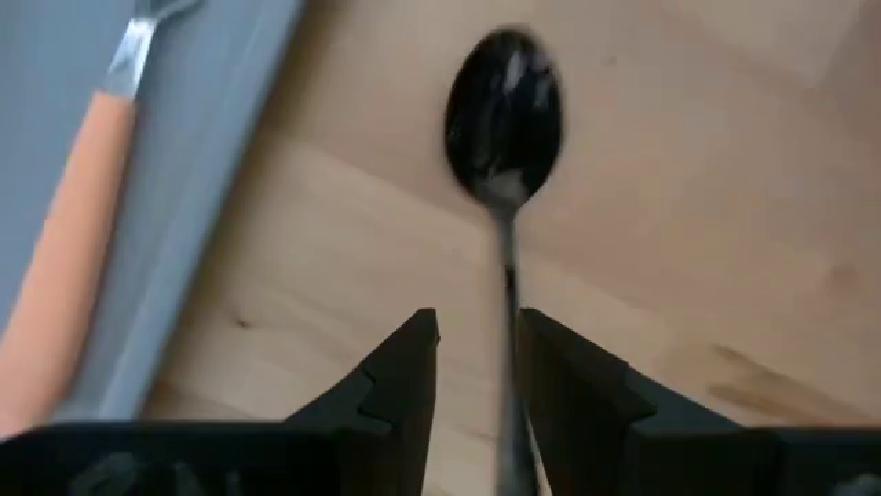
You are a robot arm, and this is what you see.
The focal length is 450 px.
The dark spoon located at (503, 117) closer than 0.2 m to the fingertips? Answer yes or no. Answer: Yes.
